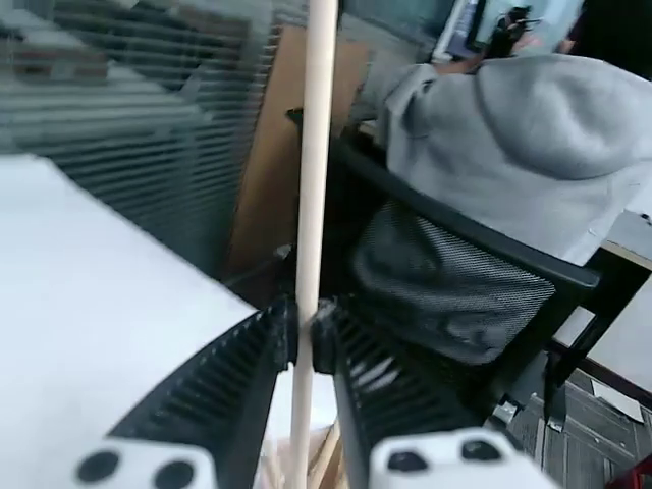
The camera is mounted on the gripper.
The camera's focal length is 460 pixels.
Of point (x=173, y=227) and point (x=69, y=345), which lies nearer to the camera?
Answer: point (x=69, y=345)
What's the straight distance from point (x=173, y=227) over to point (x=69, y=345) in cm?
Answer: 61.4
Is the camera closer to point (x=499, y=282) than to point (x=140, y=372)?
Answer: nope
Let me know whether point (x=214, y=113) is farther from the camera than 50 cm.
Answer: yep
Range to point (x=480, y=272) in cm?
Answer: 60.7
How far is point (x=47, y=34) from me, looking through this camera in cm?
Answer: 66.7
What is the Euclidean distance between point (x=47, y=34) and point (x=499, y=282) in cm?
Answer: 71.9
